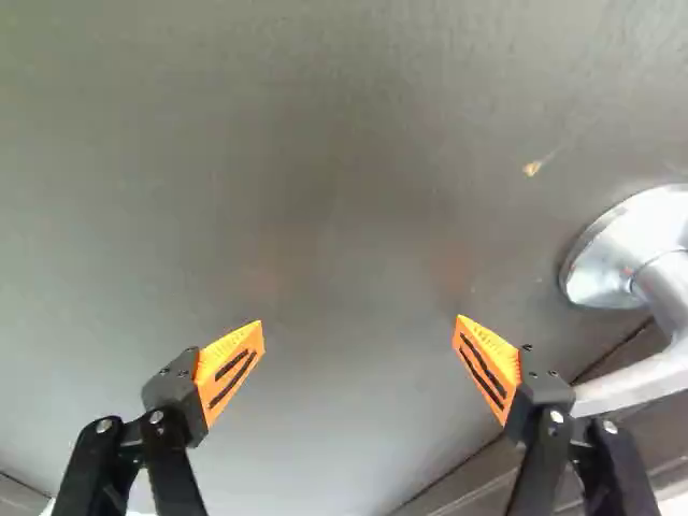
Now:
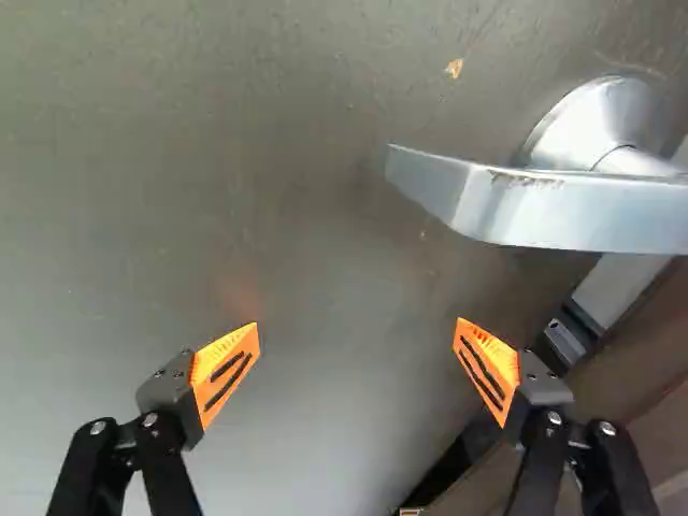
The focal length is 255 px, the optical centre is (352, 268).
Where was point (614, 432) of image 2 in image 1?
on the gripper
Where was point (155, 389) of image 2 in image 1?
moved
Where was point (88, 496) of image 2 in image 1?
on the gripper
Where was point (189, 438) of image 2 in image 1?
on the gripper
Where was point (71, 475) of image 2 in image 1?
on the gripper
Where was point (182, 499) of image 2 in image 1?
on the gripper
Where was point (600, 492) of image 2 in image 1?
on the gripper
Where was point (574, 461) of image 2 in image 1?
on the gripper
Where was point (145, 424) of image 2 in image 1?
on the gripper
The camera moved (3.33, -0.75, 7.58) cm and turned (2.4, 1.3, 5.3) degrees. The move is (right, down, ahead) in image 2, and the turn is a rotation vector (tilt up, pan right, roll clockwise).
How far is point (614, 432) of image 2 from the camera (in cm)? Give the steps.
Same point in image 1: it moves with the camera, so can't triangulate
Depth ≈ 9.5 cm
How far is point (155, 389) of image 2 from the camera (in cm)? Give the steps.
Same point in image 1: it moved, so can't triangulate
Depth ≈ 10.4 cm
